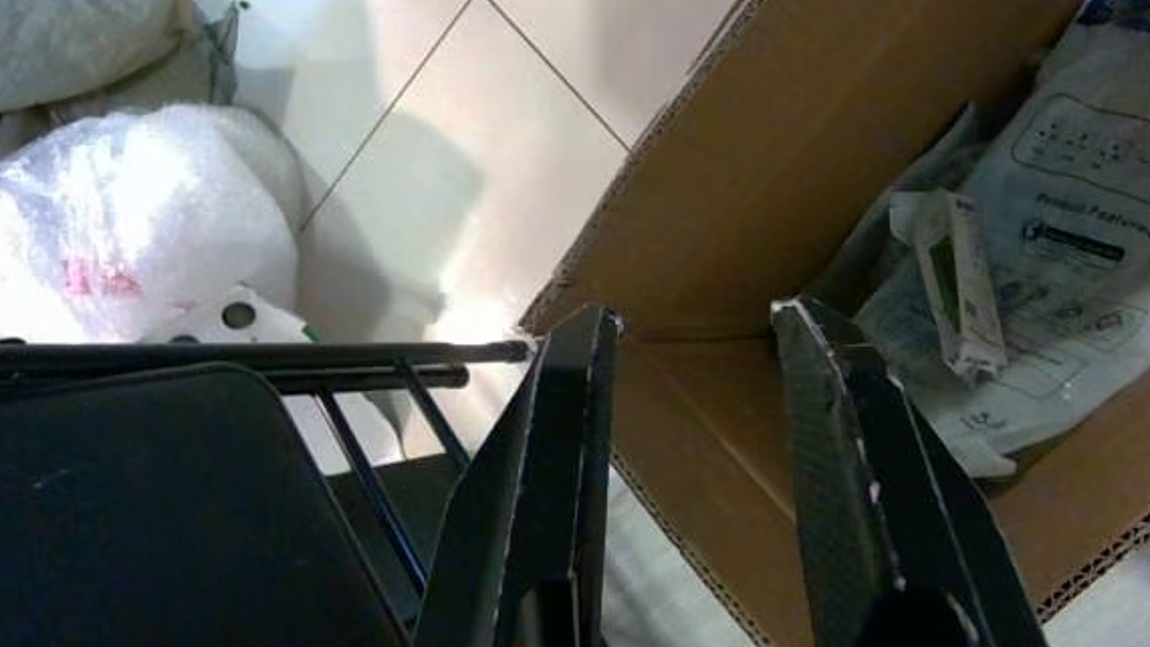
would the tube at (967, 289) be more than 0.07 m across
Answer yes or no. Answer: no
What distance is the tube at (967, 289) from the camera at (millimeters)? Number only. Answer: 426
